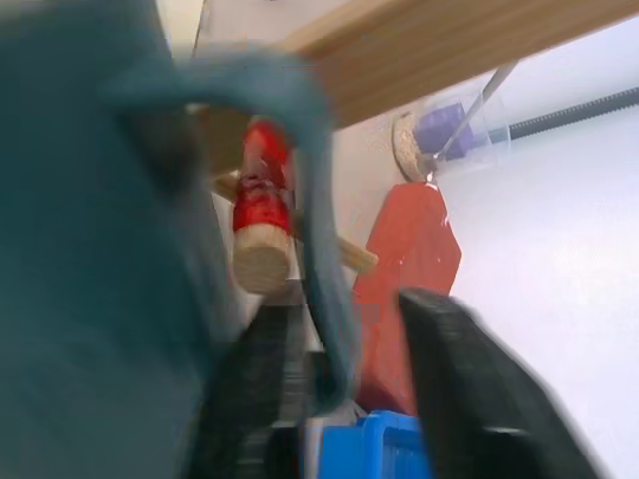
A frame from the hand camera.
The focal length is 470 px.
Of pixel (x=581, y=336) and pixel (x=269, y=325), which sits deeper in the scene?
Pixel (x=581, y=336)

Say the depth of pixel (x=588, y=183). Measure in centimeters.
73.8cm

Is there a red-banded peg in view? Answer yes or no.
Yes

